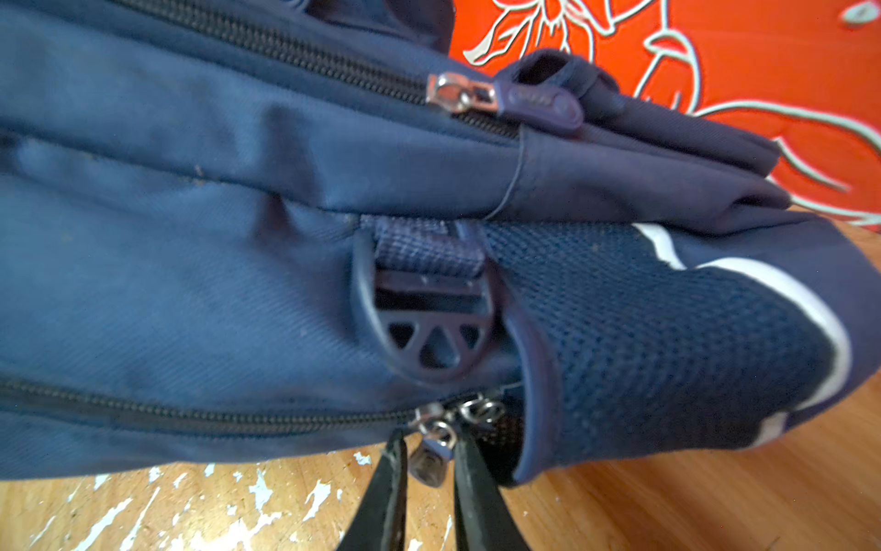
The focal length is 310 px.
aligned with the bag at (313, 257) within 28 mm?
no
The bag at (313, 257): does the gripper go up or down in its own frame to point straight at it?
up
